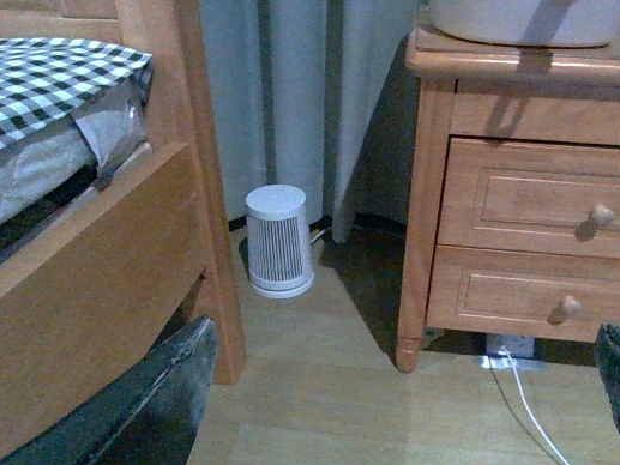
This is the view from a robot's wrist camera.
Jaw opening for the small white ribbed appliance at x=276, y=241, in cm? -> 11.4 cm
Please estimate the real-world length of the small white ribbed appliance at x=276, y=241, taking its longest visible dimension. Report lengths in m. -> 0.222 m
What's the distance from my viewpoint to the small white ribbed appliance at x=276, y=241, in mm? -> 876 mm
